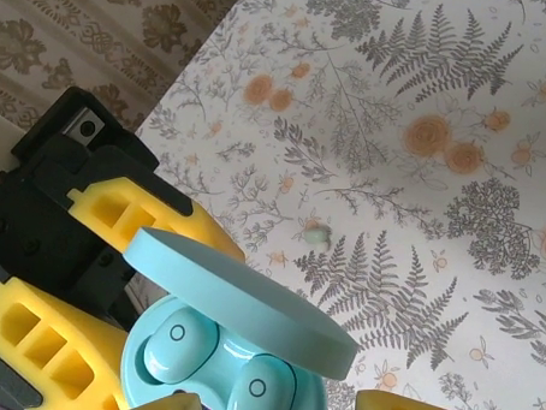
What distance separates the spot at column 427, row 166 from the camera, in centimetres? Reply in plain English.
The spot at column 427, row 166 sits 40.5 centimeters from the camera.
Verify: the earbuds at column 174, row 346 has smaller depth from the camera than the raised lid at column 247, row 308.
No
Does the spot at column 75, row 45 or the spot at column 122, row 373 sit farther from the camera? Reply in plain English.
From the camera's viewpoint, the farther of the spot at column 75, row 45 and the spot at column 122, row 373 is the spot at column 75, row 45.
